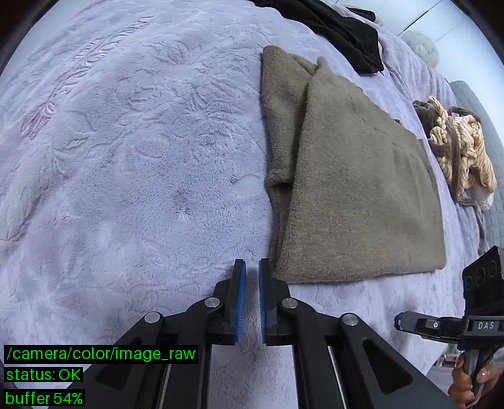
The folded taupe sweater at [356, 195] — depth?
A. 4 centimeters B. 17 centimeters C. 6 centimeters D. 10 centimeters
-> B
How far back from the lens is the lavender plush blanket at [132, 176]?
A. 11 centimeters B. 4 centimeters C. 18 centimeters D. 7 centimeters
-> A
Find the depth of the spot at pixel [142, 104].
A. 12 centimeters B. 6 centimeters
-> A
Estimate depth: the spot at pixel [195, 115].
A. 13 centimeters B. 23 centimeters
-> A
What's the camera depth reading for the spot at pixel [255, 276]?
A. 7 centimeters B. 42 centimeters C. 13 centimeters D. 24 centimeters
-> C
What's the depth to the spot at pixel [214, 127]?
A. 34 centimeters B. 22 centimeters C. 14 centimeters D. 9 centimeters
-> C
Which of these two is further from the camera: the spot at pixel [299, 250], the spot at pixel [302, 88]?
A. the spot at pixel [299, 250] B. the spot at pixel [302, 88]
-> B
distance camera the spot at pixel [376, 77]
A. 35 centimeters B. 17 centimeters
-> A
